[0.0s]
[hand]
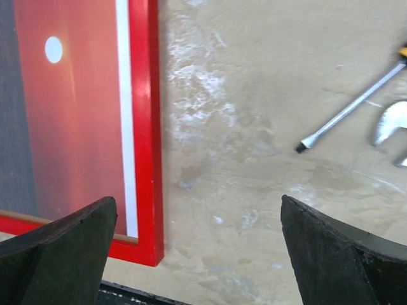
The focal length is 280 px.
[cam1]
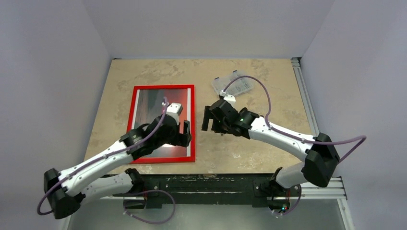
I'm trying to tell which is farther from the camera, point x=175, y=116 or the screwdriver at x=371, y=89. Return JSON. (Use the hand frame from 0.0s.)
{"result": "point x=175, y=116"}
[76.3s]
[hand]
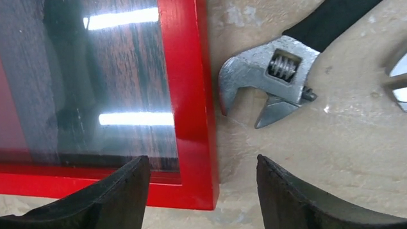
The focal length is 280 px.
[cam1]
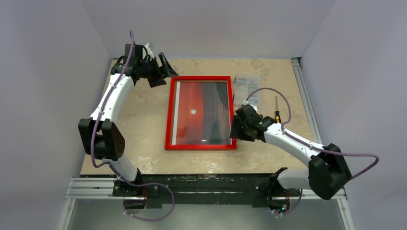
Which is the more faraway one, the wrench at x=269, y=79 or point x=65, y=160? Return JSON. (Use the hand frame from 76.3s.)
{"result": "point x=65, y=160"}
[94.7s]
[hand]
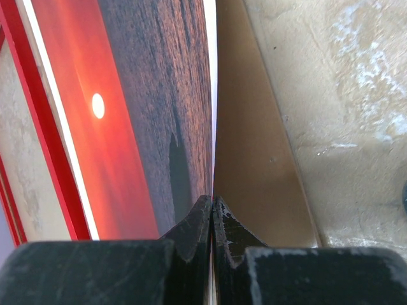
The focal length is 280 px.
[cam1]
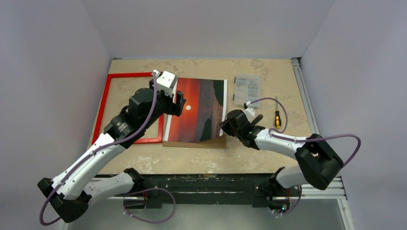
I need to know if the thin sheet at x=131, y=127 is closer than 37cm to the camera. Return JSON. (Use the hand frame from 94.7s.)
{"result": true}
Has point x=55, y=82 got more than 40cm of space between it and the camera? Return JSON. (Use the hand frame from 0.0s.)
{"result": false}
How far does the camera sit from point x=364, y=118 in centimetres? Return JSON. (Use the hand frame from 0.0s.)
{"result_cm": 21.6}
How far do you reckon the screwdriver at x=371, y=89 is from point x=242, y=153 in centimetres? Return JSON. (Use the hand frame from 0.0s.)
{"result_cm": 11.2}
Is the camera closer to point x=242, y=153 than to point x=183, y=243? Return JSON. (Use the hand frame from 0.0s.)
{"result": true}
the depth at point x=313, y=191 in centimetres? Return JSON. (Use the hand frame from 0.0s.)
{"result_cm": 23.9}
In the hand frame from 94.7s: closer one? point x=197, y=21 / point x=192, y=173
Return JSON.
{"result": "point x=197, y=21"}
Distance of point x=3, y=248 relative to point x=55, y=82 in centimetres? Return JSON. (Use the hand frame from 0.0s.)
{"result_cm": 26.7}
